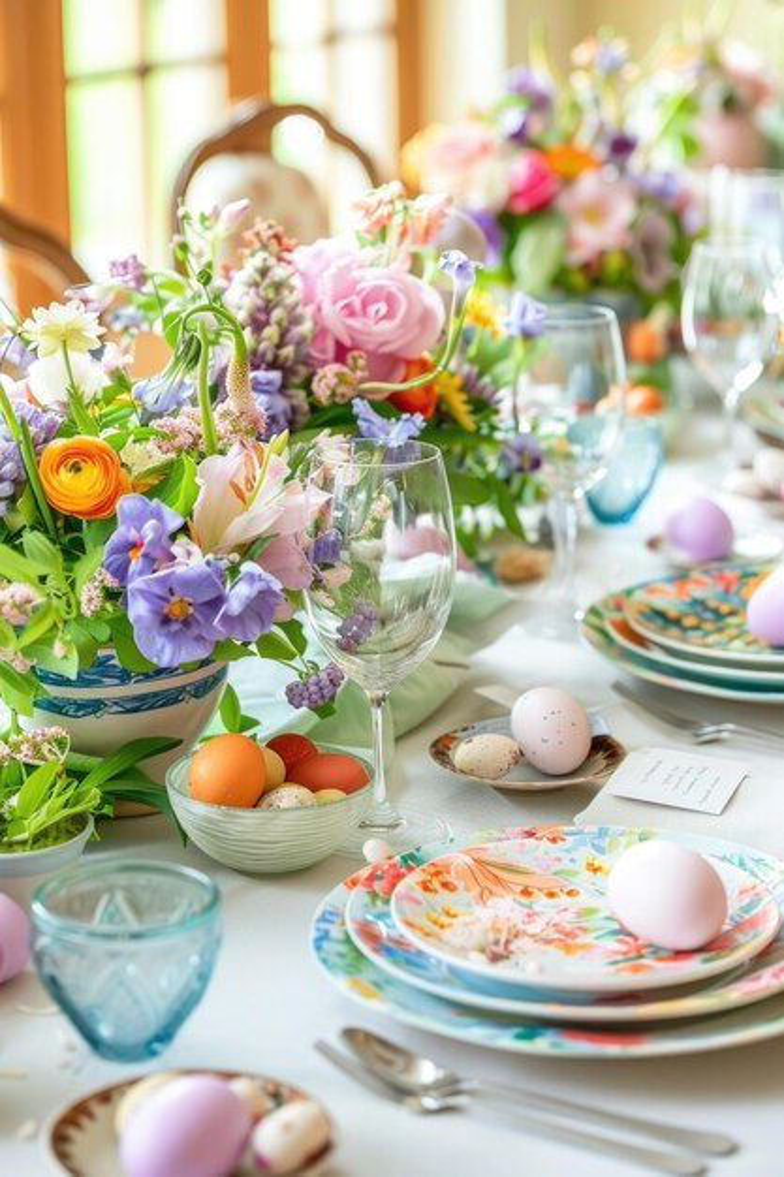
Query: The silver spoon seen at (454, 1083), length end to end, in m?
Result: 0.183 metres
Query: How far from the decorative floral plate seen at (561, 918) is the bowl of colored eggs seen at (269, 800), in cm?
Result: 18.1 centimetres
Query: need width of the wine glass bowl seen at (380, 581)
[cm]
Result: 7.7 centimetres
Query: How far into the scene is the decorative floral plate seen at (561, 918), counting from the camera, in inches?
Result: 54.1 inches
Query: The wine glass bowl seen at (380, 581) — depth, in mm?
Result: 1457 millimetres
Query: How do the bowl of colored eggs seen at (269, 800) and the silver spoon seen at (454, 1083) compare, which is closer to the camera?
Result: the silver spoon
